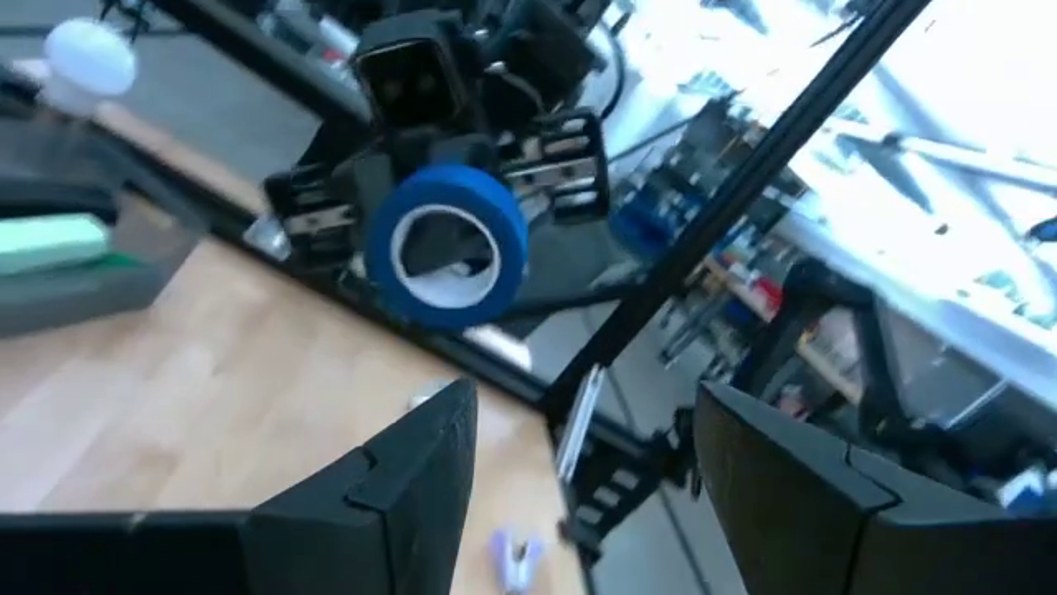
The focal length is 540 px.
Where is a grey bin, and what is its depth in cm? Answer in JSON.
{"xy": [63, 296], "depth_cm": 36.4}
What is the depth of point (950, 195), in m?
4.04
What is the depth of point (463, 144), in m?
0.25
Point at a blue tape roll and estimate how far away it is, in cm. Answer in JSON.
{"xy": [446, 299], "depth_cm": 21.3}
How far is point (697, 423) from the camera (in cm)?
10.4
